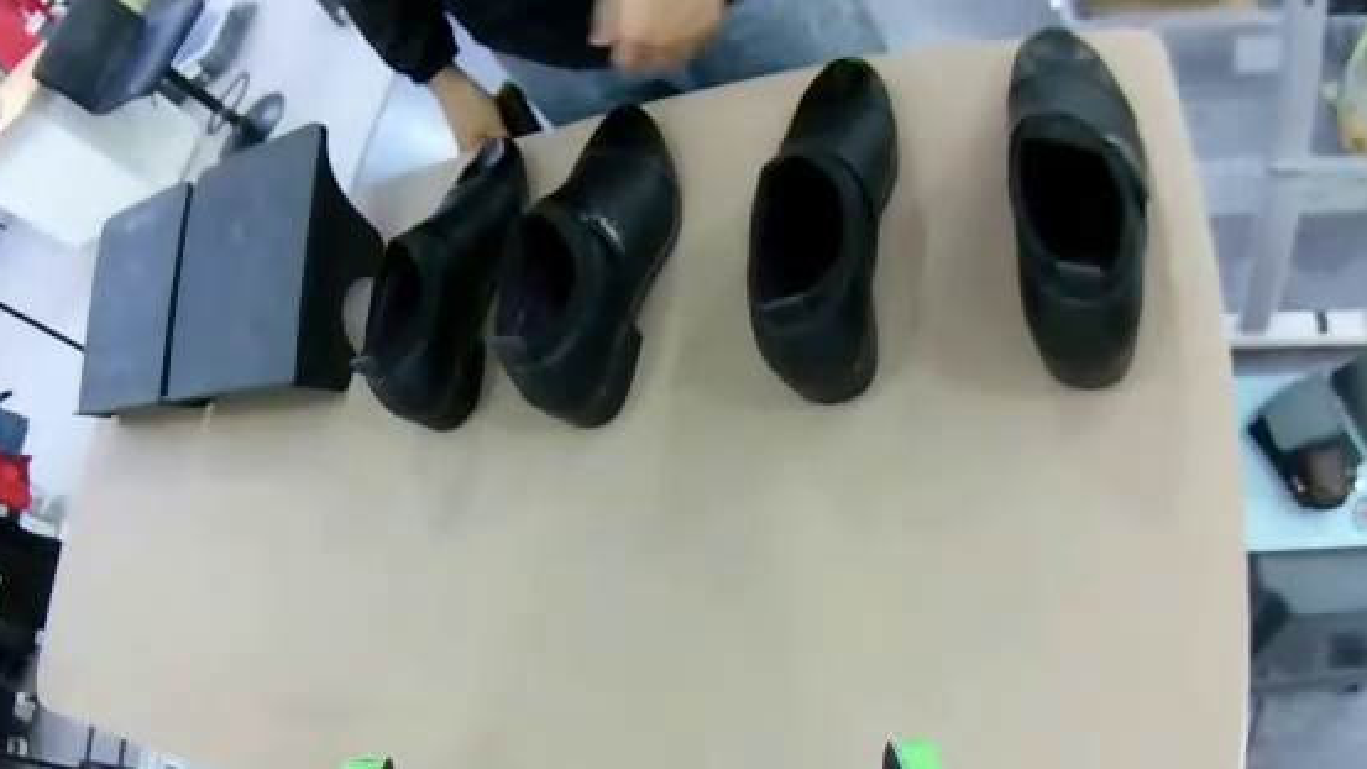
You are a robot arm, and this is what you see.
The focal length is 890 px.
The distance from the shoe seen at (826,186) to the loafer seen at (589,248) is 0.160 m.
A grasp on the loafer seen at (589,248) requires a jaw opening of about 0.104 m.
